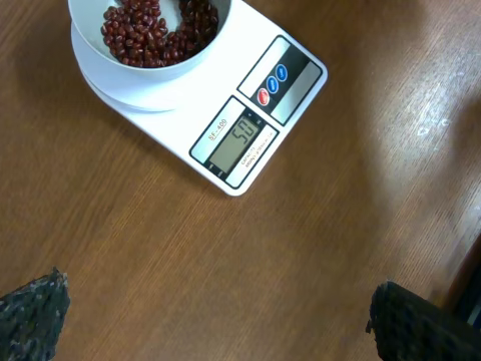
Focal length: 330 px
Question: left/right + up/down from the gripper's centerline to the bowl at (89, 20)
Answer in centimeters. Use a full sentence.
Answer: Aiming the tool tip at the bowl without moving forward requires 10.6 cm left and 7.4 cm up.

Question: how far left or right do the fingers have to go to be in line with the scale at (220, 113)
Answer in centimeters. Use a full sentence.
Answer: The lateral shift required before the jaws line up with the scale is 0.3 cm left.

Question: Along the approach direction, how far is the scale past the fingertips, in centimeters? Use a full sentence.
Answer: Along the gripper's pointing direction, the scale lies ahead of the fingertips by 21.9 cm.

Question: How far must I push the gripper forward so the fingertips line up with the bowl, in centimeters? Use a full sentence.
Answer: The remaining forward travel before the fingers are even with the bowl is 21.1 cm.

